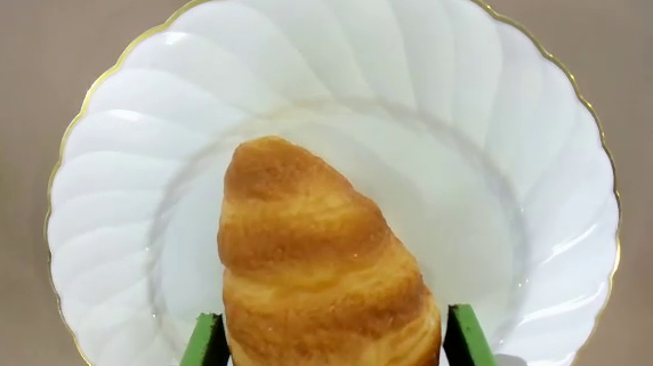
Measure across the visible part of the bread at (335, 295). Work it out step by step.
Physical span ≈ 6.2 cm
Edge pixels: (224, 305), (428, 288)
Span in pixels = √((428 - 224)² + (305 - 288)²) = 205 px
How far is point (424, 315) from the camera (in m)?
0.118
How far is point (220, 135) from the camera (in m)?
0.121
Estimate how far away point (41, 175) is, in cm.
13.8
